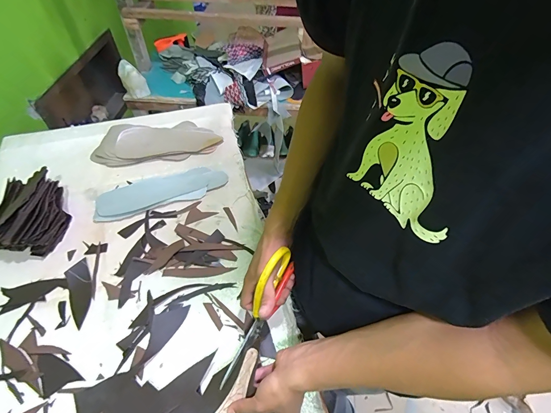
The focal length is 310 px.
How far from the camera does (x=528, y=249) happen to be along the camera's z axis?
0.189 metres

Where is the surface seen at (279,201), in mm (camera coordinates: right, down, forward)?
(6, -7, 454)

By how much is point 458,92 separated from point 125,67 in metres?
1.179

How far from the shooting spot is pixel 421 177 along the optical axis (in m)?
0.247

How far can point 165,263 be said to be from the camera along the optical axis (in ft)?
2.026

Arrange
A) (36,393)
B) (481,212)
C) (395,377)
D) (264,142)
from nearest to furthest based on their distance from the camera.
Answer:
1. (481,212)
2. (395,377)
3. (36,393)
4. (264,142)

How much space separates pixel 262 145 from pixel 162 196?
33.23 inches

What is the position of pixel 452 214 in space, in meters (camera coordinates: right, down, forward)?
(0.130, 0.006, 0.227)

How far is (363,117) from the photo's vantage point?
280 mm

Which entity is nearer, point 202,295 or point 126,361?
point 126,361

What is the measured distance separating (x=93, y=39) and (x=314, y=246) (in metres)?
1.538

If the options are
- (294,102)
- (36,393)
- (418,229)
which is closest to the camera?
(418,229)

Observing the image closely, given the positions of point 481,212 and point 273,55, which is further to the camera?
point 273,55

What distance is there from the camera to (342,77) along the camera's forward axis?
1.283ft

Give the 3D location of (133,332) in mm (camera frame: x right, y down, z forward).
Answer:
(-245, 218, 537)

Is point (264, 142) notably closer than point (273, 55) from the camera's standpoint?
No

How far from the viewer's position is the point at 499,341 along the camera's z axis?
10.01 inches

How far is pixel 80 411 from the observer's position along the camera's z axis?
46.3 cm

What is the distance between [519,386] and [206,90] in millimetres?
1130

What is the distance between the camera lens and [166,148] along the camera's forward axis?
801 mm

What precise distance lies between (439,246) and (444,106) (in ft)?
0.354

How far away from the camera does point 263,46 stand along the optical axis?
4.143 ft

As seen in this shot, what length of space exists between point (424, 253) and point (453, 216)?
52mm
